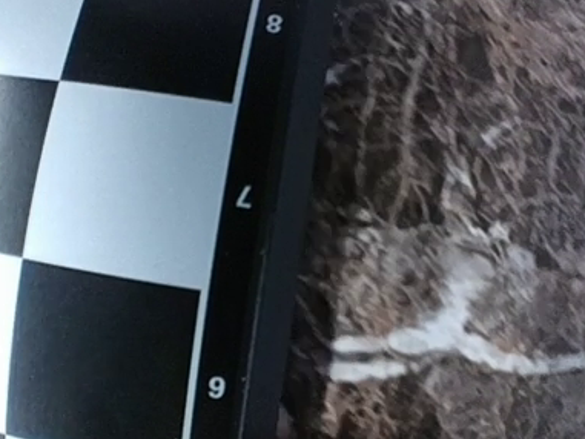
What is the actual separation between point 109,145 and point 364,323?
59 millimetres

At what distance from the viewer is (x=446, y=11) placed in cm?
11.1

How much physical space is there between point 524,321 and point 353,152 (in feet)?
0.170

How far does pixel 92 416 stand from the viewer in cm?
8.4

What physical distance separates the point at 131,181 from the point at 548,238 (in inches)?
3.44

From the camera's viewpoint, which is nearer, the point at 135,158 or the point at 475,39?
the point at 135,158

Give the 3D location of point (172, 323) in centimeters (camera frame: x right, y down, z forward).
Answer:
(-2.1, 1.8, 8.8)

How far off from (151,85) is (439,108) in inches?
2.35

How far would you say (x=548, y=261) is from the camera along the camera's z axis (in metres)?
0.106

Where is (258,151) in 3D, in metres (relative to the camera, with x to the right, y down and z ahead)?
(-0.006, -0.012, 0.093)

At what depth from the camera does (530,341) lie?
0.342 feet

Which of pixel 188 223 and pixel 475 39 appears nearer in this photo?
pixel 188 223

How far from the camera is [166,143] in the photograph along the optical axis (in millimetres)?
91

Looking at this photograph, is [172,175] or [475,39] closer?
[172,175]

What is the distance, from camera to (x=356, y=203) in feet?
0.342

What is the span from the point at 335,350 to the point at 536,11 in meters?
0.093

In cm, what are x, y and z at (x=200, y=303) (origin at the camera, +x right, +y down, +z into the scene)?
(-1.6, 1.4, 8.8)

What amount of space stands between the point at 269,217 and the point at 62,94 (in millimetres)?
45

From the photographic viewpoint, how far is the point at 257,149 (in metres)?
0.093

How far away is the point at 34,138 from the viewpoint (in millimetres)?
88

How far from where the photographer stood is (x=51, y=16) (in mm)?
91
